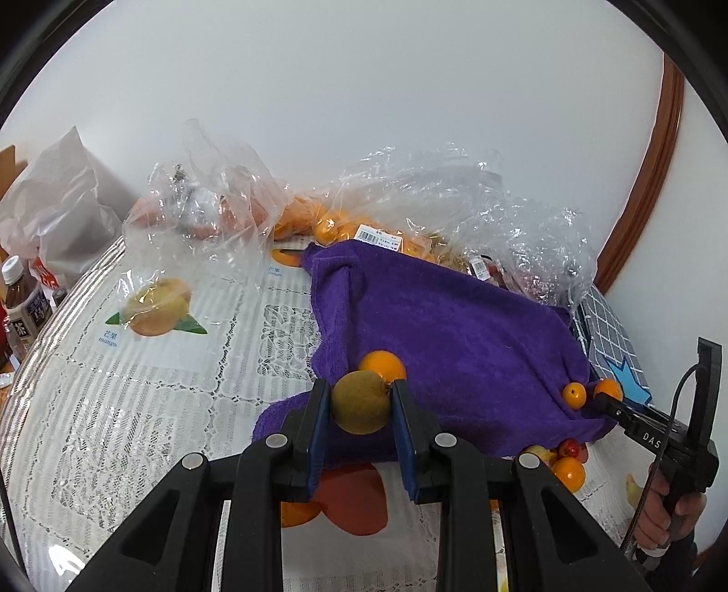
the surface at (219, 449) camera distance:
12.8 centimetres.
the surface at (247, 309) depth (from camera):
21.9 centimetres.
the surface at (295, 207) z distance from camera:
34.6 centimetres.
far object the surface at (262, 105) vs the surface at (137, 226):
The surface at (262, 105).
